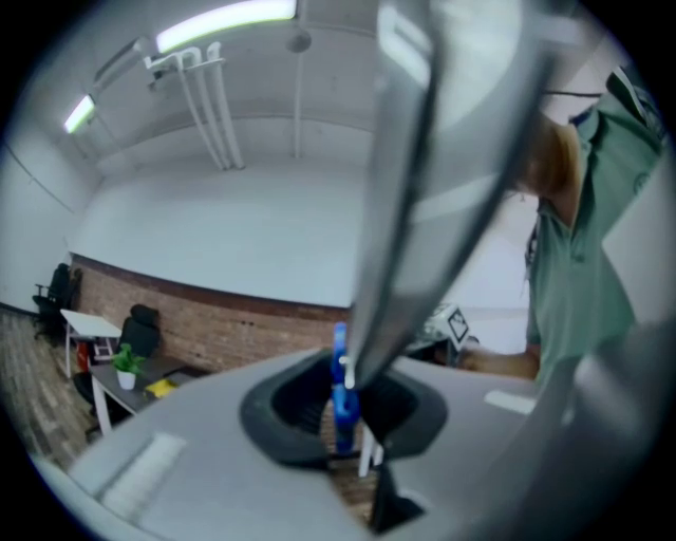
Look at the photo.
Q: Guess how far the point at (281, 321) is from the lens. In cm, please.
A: 118cm
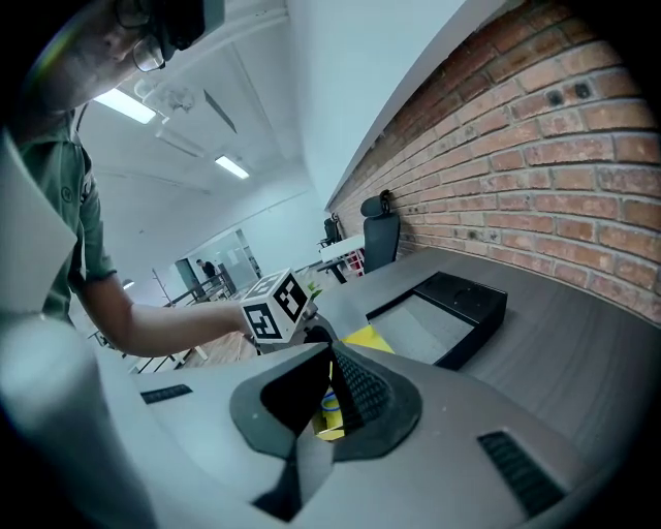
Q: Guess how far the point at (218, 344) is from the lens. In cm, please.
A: 209cm
